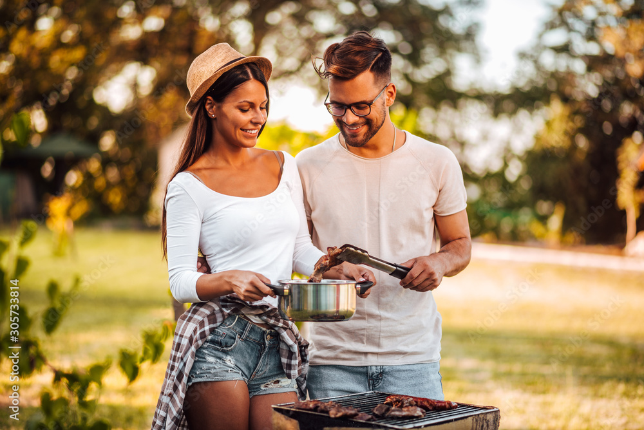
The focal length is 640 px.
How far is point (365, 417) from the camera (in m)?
2.34
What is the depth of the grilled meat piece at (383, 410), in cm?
244.7
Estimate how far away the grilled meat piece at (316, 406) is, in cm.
245.9
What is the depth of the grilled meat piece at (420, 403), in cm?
259.0
